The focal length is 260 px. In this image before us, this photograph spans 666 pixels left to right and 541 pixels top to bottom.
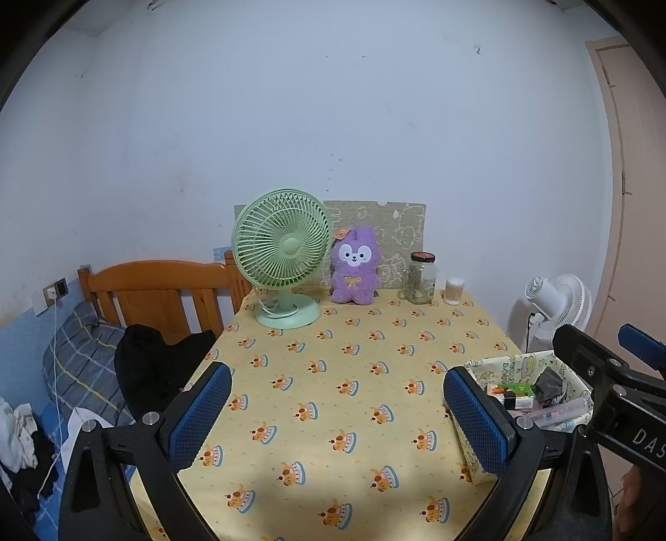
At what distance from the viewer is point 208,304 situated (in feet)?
2.71

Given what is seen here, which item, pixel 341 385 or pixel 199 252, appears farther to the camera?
pixel 199 252

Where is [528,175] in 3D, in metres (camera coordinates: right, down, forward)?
(0.688, -0.412, 0.658)

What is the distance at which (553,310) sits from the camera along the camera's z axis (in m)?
0.65

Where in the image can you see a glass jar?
(421,277)

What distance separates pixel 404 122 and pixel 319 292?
590mm

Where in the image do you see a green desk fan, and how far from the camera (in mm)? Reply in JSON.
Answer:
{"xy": [283, 258], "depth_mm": 500}

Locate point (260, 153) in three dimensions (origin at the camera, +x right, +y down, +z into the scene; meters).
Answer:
(-0.225, -0.411, 0.666)

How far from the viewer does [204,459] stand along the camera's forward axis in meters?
0.26

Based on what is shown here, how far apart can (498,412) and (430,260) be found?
2.124 ft

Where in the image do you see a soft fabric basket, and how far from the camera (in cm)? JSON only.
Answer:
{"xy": [479, 368], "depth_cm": 31.6}

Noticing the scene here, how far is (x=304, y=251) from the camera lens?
519 mm

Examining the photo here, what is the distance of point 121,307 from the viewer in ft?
2.76

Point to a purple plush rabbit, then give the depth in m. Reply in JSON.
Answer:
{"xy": [355, 266], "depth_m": 0.696}

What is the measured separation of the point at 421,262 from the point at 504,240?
0.38 metres

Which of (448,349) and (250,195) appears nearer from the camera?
(448,349)

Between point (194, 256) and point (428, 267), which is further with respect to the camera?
point (194, 256)

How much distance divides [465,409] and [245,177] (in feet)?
2.61

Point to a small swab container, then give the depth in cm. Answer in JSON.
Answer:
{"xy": [454, 290], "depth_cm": 69.6}

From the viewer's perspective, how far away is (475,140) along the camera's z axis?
2.073 ft

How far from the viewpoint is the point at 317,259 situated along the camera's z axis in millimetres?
557

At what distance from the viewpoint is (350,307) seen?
706mm
